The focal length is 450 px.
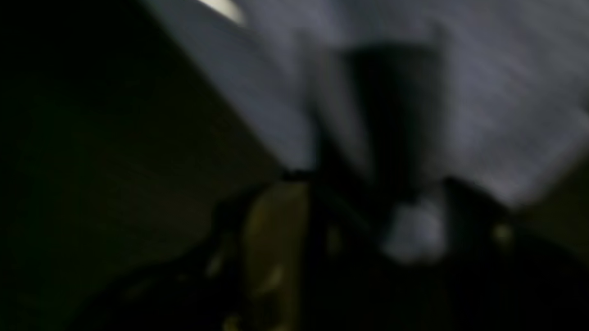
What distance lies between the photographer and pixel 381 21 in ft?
0.52

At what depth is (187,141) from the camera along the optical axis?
178mm

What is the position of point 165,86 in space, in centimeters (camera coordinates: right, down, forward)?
(-4.5, -2.8, 17.7)

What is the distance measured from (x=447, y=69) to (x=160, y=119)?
10.6cm

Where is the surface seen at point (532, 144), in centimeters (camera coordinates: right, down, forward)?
(8.7, -0.8, 15.5)

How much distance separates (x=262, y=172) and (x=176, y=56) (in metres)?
0.05

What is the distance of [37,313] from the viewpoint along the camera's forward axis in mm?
178

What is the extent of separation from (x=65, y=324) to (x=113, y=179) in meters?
0.06

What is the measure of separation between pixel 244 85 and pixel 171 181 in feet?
0.15

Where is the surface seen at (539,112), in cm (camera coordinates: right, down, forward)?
(9.0, -2.0, 15.6)

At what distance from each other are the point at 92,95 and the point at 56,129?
0.058 feet

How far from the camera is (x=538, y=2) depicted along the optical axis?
0.515 ft

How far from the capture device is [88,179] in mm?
178

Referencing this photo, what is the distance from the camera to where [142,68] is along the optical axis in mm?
178

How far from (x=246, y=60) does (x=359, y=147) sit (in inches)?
1.88

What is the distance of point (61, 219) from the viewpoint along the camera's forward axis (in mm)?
178

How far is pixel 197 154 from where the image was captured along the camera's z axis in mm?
178

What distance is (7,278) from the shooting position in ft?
0.59
